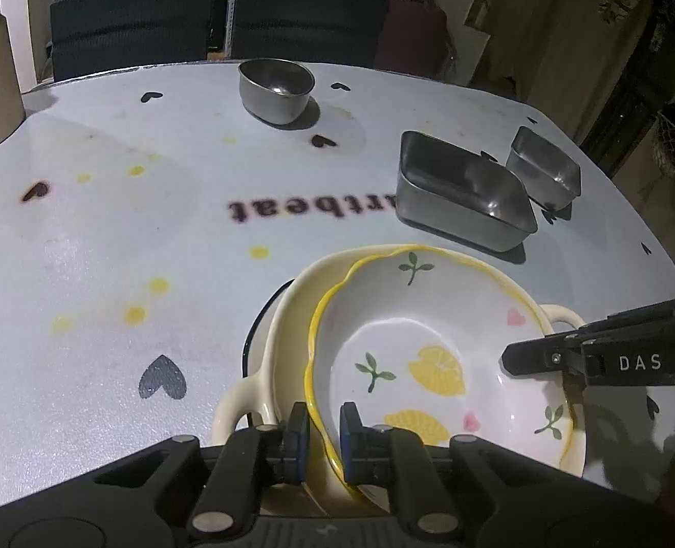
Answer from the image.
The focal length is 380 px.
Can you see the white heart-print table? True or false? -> True
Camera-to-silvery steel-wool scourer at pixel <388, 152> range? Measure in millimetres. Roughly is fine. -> I can't answer that: there isn't a silvery steel-wool scourer in the photo.
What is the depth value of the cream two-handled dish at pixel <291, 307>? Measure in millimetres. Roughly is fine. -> Around 171 mm
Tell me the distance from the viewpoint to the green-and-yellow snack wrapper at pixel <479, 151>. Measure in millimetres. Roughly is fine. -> I can't spot any green-and-yellow snack wrapper.
